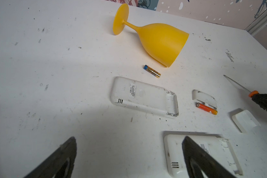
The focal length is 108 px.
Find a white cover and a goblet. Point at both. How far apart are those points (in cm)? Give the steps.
White cover: pixel (205, 97), depth ≈ 24.5 cm
Goblet: pixel (163, 43), depth ≈ 23.4 cm
Difference in the image plane ≈ 15.0 cm
Depth difference = 24.5 - 23.4 = 1.1 cm
Straight-line distance = sqrt(difference in the image plane^2 + depth difference^2) = sqrt(15.0^2 + 1.1^2) = 15.0 cm
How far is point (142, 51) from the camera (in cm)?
29.8
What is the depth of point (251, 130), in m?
0.239
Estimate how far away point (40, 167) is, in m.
0.063
